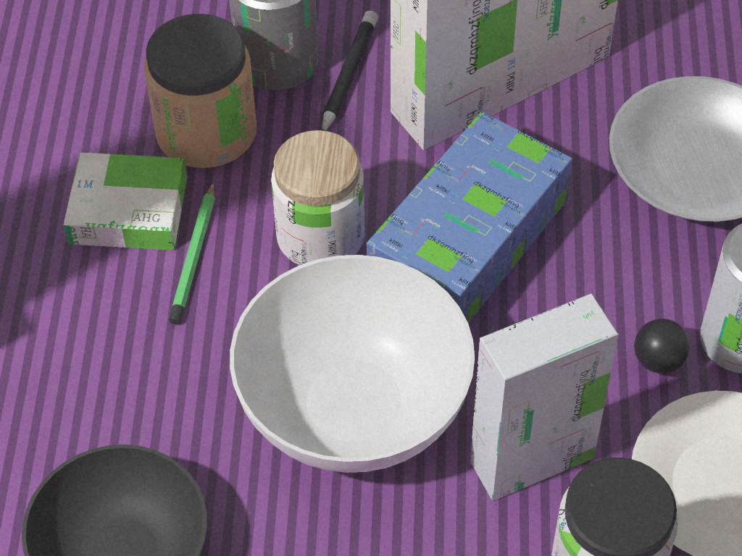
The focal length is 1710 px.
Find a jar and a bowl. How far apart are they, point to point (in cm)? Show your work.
Jar: at (201, 90), depth ≈ 138.4 cm
Bowl: at (352, 362), depth ≈ 134.8 cm
Gap across the image ≈ 25.1 cm
Depth gap = 138.4 - 134.8 = 3.6 cm
Distance = √(gap across the image² + depth gap²) = √(25.1² + 3.6²) = 25.4 cm
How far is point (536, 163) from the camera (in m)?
1.393
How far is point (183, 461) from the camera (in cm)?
130.3
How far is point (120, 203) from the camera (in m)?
1.411
